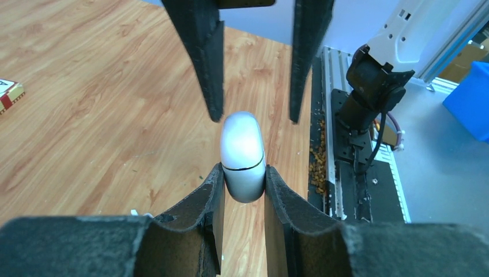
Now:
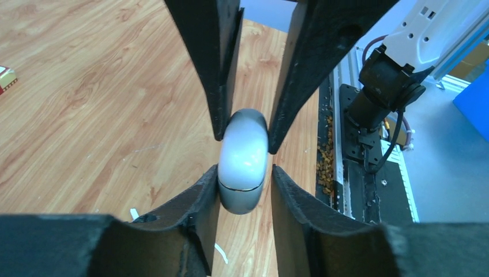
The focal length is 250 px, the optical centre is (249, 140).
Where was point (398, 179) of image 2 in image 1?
[389, 177]
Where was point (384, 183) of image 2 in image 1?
[375, 181]
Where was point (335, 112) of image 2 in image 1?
[327, 116]
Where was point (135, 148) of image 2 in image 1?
[135, 154]
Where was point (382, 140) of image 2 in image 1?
[373, 141]
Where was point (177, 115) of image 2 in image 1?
[174, 122]
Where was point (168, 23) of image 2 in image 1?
[165, 37]
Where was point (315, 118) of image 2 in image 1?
[307, 122]
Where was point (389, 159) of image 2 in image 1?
[380, 159]
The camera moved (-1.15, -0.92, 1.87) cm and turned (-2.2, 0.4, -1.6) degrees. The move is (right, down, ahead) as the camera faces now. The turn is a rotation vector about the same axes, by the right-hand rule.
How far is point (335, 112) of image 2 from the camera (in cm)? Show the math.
Match in image 1: (327, 116)
Lens distortion: small
Corrected for the turn = (327, 116) rotated by (2.2, -0.4, 1.6) degrees = (326, 109)
Parallax in x = 326 − 335 = -9 px, too small to triangulate
Depth ≈ 48.0 cm
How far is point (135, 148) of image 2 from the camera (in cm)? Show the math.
Match in image 1: (135, 154)
Lens distortion: small
Corrected for the turn = (135, 154) rotated by (2.2, -0.4, 1.6) degrees = (133, 141)
Parallax in y = 141 − 148 = -7 px, too small to triangulate
Depth ≈ 32.8 cm
